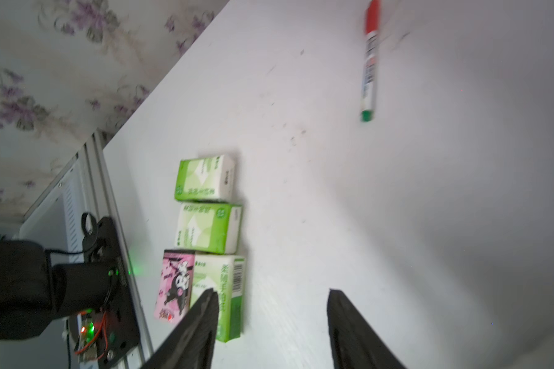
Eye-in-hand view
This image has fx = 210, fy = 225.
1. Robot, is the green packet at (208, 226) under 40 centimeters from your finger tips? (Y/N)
Y.
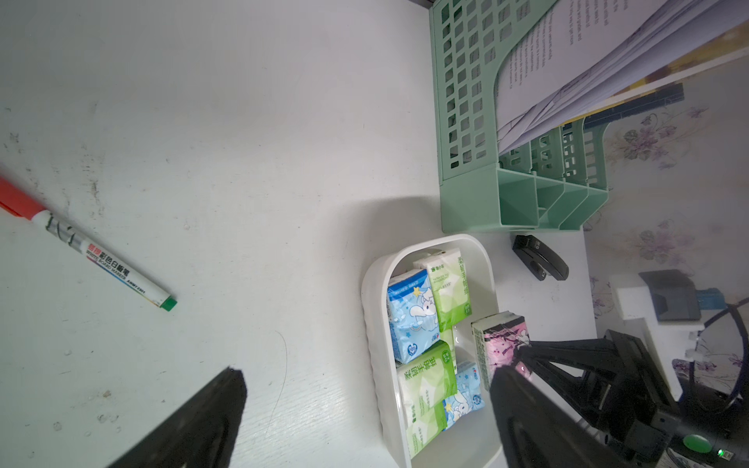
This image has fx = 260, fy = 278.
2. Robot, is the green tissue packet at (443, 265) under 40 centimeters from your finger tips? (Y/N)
Y.
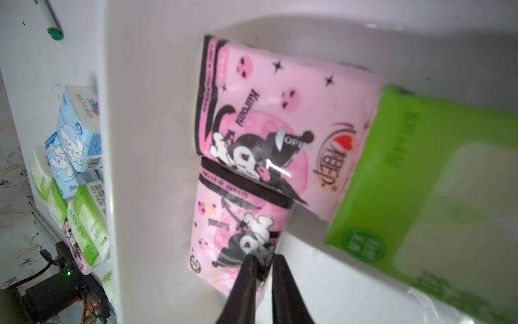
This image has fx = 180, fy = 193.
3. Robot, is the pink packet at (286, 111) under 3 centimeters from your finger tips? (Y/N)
N.
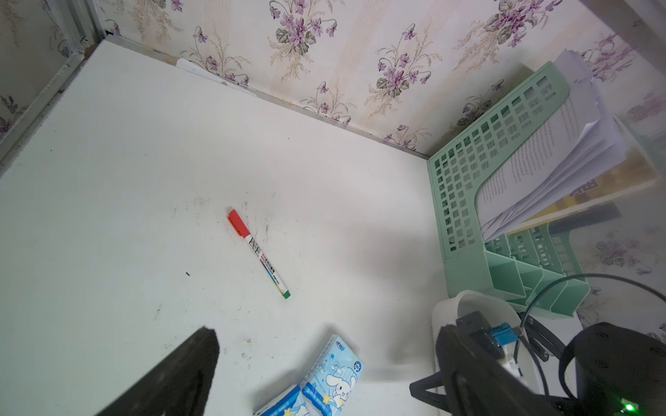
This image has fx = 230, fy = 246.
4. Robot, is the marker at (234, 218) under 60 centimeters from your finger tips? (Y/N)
Y.
